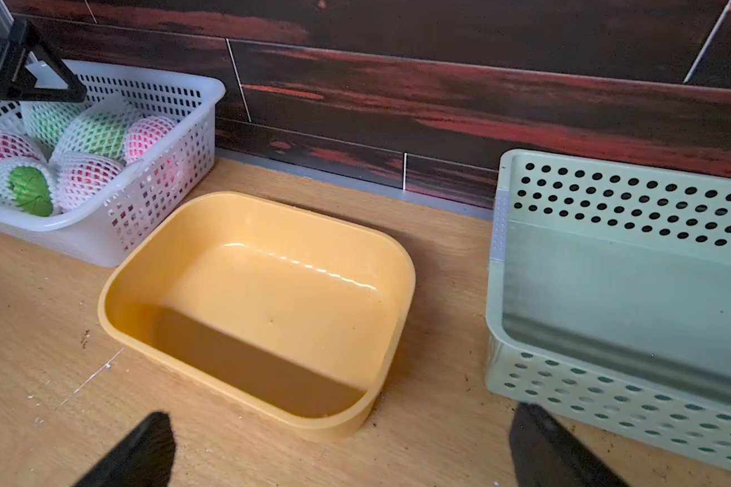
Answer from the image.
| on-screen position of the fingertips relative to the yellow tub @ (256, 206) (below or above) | Below |
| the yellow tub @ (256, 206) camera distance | 37.8 cm |
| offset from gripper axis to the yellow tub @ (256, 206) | Left by 8.3 cm, down by 7.5 cm |
